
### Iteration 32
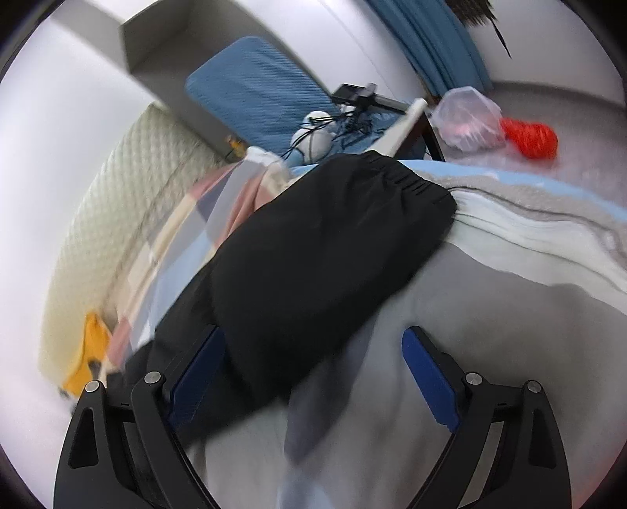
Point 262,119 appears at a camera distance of 0.68 m.
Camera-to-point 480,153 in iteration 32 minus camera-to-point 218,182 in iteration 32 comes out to 0.17 m.
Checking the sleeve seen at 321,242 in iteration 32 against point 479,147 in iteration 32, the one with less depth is the sleeve seen at 321,242 in iteration 32.

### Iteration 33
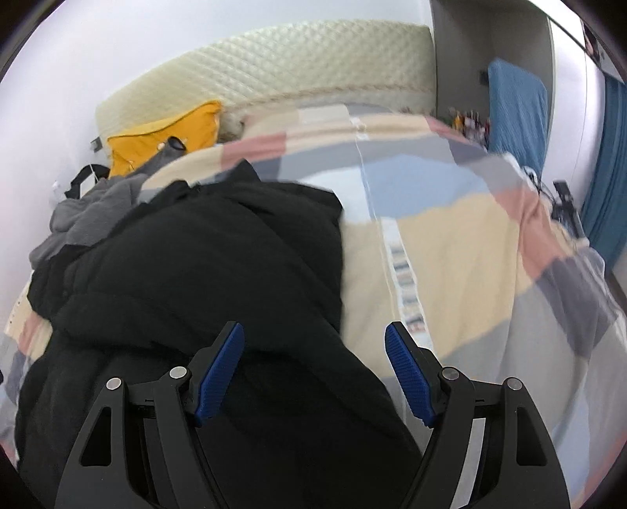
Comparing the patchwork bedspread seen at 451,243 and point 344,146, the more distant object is point 344,146.

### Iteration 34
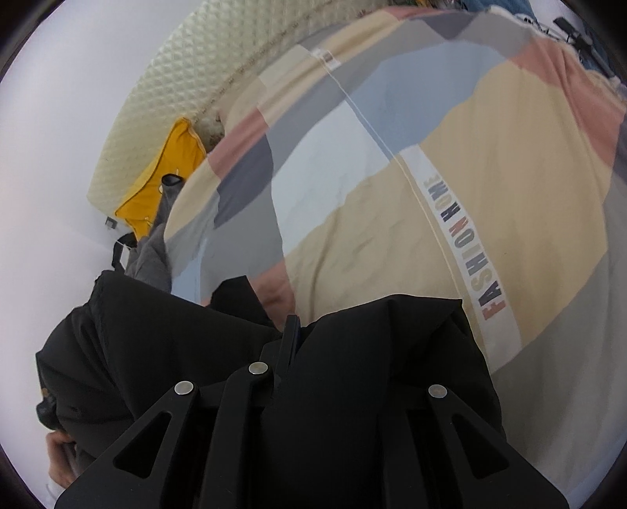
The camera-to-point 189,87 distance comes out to 0.68 m.
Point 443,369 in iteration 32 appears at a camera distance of 0.08 m.
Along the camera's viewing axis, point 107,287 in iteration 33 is 0.18 m out.
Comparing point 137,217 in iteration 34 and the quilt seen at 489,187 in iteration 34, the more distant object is point 137,217 in iteration 34.
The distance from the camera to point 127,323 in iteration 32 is 0.61 m.
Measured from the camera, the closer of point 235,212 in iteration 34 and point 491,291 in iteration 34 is point 491,291 in iteration 34.
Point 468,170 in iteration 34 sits 0.19 m from the camera.
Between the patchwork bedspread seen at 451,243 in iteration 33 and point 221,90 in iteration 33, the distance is 1.06 m.
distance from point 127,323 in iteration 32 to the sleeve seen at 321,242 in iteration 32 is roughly 0.79 m
